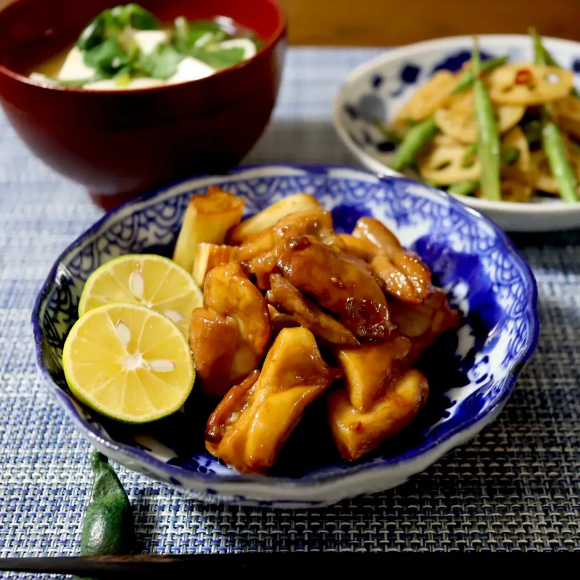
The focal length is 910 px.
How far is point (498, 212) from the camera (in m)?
0.366
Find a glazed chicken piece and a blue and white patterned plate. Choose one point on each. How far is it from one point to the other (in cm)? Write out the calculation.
Glazed chicken piece: pixel (269, 403), depth ≈ 28.8 cm
Blue and white patterned plate: pixel (311, 451), depth ≈ 30.0 cm
Offset across the image ≈ 2.2 cm
Depth offset = 30.0 − 28.8 = 1.2 cm
Straight-line distance = √(offset across the image² + depth offset²) = √(2.2² + 1.2²) = 2.5 cm
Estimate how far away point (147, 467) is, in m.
0.270
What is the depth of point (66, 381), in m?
0.292
